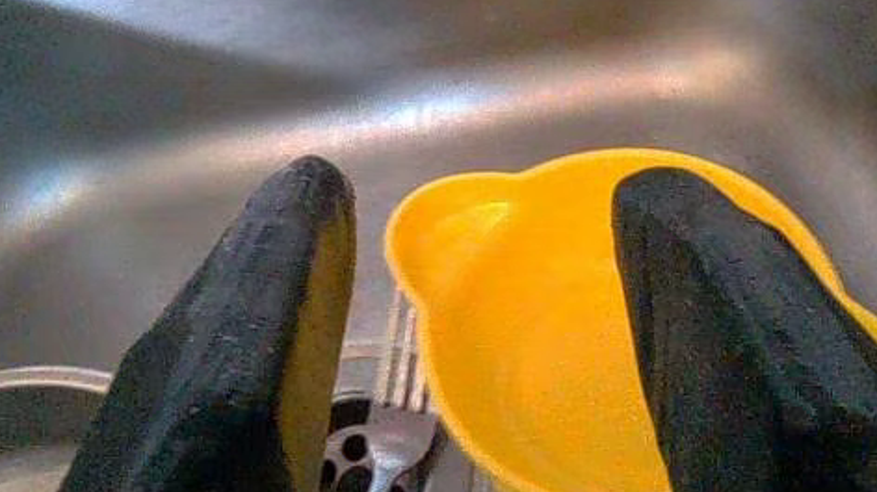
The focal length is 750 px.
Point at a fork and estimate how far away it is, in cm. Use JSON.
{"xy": [402, 422], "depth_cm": 24.0}
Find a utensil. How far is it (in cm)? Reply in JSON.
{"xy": [500, 257], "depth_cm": 23.2}
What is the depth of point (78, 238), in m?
0.324
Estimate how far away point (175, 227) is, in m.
0.319
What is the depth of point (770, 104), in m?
0.270
